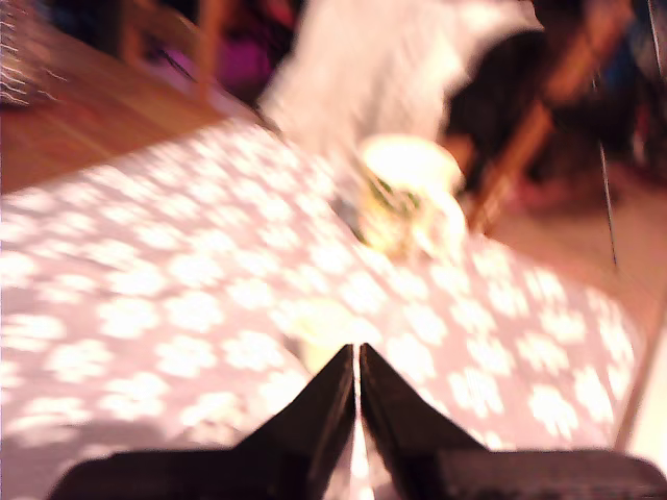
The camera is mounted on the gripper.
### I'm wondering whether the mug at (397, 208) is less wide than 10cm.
yes

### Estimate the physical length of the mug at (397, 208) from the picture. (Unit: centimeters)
10.9

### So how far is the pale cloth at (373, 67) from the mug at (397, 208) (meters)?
0.349

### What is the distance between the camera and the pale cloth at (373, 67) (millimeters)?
651

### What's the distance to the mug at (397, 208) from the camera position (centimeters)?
38.1

